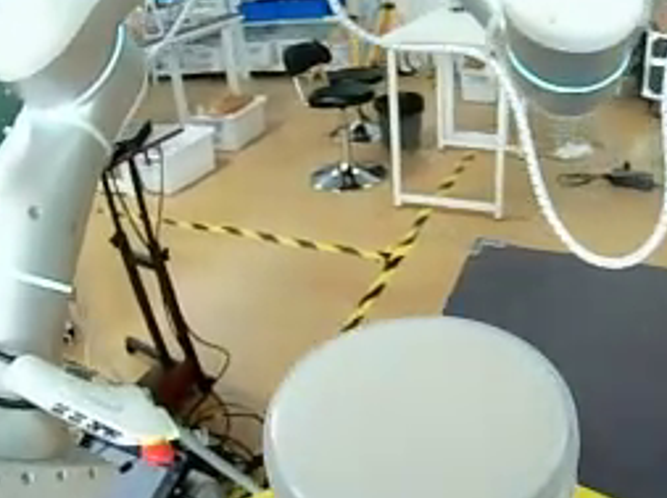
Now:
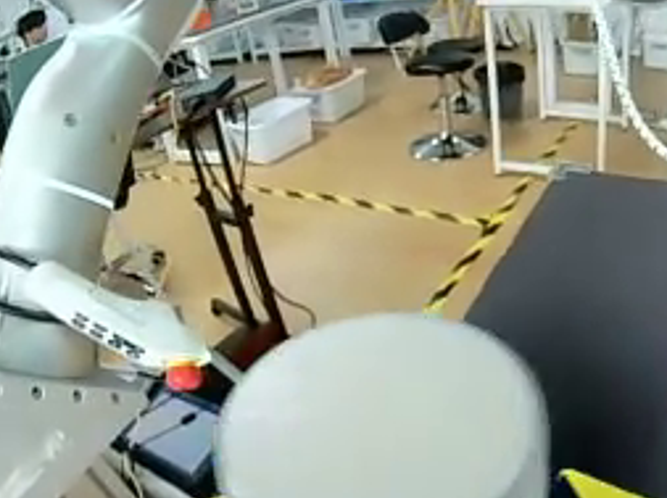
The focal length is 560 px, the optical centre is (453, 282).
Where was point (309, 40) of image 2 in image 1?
[210, 63]
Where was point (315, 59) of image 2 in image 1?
[215, 82]
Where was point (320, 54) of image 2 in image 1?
[221, 77]
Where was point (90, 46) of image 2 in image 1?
[46, 132]
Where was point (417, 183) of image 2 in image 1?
[319, 215]
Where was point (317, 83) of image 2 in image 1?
[219, 110]
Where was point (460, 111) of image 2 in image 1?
[359, 140]
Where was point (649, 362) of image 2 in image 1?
hidden
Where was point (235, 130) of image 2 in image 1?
[140, 160]
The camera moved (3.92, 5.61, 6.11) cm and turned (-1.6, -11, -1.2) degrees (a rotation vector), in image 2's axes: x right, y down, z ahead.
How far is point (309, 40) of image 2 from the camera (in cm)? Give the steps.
Match in image 1: (210, 63)
Lens distortion: too large to triangulate
Estimated depth ≈ 417.9 cm
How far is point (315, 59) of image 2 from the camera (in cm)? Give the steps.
Match in image 1: (215, 82)
Lens distortion: too large to triangulate
Estimated depth ≈ 415.1 cm
